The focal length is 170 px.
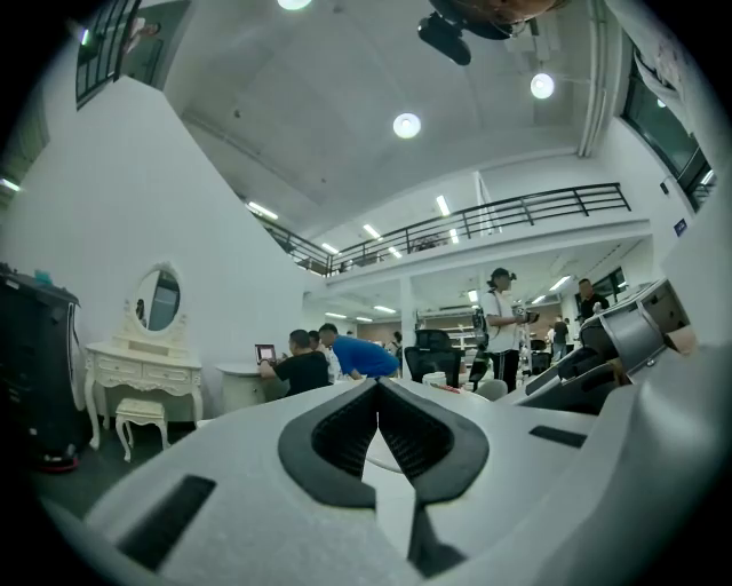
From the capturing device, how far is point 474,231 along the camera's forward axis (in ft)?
10.62

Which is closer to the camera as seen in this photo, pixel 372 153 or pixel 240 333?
pixel 240 333

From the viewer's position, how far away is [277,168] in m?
4.30

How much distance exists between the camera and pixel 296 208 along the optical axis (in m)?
6.03

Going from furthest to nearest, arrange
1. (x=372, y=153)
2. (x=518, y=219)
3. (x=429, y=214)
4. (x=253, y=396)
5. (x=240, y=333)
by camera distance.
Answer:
1. (x=429, y=214)
2. (x=372, y=153)
3. (x=518, y=219)
4. (x=240, y=333)
5. (x=253, y=396)

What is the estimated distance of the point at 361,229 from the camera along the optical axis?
701.5 centimetres

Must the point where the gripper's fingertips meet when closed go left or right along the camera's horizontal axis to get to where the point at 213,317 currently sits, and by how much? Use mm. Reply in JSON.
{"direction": "left", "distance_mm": 1691}

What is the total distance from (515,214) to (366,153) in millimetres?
3914

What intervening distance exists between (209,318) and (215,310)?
0.11m

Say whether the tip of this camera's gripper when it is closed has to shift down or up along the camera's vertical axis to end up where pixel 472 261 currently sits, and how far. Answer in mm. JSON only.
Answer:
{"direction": "up", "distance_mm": 643}

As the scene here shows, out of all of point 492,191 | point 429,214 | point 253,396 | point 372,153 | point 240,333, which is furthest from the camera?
point 429,214

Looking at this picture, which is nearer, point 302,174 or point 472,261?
point 472,261

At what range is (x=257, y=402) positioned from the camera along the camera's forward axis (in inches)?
48.88

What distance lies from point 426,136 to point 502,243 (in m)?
3.15

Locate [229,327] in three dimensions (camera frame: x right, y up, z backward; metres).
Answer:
(-1.578, -0.394, -1.598)

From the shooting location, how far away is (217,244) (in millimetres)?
1560

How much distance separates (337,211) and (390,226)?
2201 mm

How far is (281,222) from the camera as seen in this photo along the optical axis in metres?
6.61

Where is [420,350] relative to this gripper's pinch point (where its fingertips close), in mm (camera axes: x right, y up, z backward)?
(419, -449, -1309)

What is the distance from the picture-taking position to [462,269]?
326.9 centimetres

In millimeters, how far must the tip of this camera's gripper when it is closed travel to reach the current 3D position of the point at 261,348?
1977

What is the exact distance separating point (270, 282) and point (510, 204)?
4851 millimetres

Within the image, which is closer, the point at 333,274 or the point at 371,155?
the point at 371,155

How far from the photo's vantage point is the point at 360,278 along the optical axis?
4.34 m

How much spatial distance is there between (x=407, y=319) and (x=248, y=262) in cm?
287.3

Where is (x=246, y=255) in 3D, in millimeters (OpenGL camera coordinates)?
(-1542, 458, -1858)

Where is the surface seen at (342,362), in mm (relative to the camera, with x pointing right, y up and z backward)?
(-278, -688, -1626)
